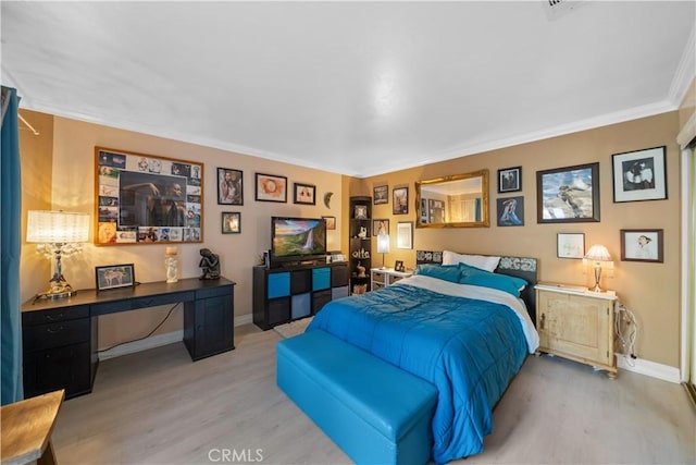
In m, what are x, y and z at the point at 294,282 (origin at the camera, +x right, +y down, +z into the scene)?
(-0.82, 0.77, 3.93)

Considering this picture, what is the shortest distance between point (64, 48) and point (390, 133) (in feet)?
9.64

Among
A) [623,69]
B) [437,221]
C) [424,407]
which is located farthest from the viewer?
[437,221]

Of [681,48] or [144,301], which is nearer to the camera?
[681,48]

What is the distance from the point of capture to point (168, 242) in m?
3.16

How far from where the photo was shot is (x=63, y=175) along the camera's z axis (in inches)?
101

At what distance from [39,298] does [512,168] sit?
17.2ft

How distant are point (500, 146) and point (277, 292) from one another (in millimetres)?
3708

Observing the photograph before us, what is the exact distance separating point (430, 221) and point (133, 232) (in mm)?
4059

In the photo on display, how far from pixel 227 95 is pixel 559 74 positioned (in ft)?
9.16

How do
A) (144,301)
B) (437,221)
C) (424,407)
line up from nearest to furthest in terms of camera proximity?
(424,407) → (144,301) → (437,221)

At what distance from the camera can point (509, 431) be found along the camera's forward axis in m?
1.80

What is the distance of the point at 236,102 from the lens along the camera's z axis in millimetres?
2498

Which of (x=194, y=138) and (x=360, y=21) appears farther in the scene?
(x=194, y=138)

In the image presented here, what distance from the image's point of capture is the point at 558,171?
304 cm

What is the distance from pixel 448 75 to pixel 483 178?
198cm

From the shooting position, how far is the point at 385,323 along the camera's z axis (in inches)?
82.4

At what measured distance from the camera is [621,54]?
1.81 m

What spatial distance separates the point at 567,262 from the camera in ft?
9.74

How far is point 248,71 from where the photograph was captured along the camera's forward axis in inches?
79.0

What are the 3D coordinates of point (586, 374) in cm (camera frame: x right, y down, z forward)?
(236, 140, 254)

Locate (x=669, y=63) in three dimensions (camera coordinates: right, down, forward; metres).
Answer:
(2.40, -1.26, 1.92)

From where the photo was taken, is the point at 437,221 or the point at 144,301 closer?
the point at 144,301
